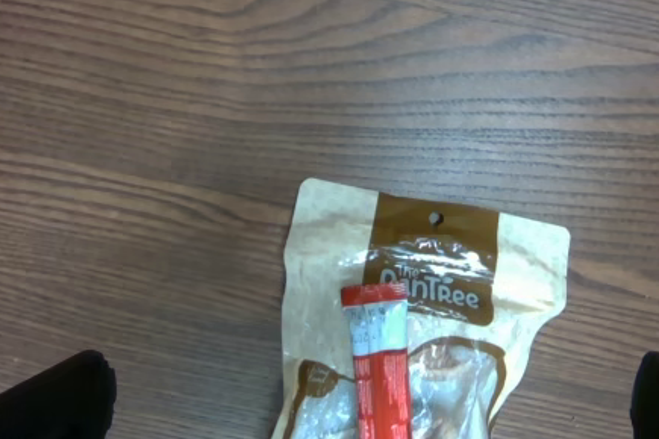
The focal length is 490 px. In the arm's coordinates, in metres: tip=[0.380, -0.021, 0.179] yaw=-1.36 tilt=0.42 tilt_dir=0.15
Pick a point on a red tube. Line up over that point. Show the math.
Red tube: at (376, 303)
Going straight down, the gripper lands at: (356, 259)
Gap right in the picture: about 0.010 m
Gap up in the picture: about -0.022 m
Picture right, in the arm's axes = (cos(yaw), sin(yaw)) = (cos(-1.36), sin(-1.36)) = (0.209, -0.978)
Picture up, in the arm's axes = (-sin(yaw), cos(yaw)) = (0.978, 0.209)
Move = gap right * picture right + gap up * picture up = 0.010 * (0.209, -0.978) + (-0.022) * (0.978, 0.209) = (-0.019, -0.014) m
Goal = tip + move = (0.380, -0.021) + (-0.019, -0.014) = (0.361, -0.035) m
Length of the move = sqrt((-0.019)^2 + (-0.014)^2) = 0.024 m
Lined up before the move (within 0.02 m)? 0.024 >= 0.02, so no
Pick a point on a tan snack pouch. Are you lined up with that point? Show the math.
Tan snack pouch: at (477, 258)
Going straight down, the gripper lands at: (356, 259)
Gap right in the picture: about 0.066 m
Gap up in the picture: about 0.000 m
Picture right, in the arm's axes = (cos(yaw), sin(yaw)) = (cos(-1.36), sin(-1.36)) = (0.209, -0.978)
Picture up, in the arm's axes = (-sin(yaw), cos(yaw)) = (0.978, 0.209)
Move = gap right * picture right + gap up * picture up = 0.066 * (0.209, -0.978) + 0.000 * (0.978, 0.209) = (0.014, -0.065) m
Goal = tip + move = (0.380, -0.021) + (0.014, -0.065) = (0.394, -0.086) m
Length of the move = sqrt(0.014^2 + (-0.065)^2) = 0.066 m
Lined up (within 0.02 m)? 0.066 >= 0.02, so no
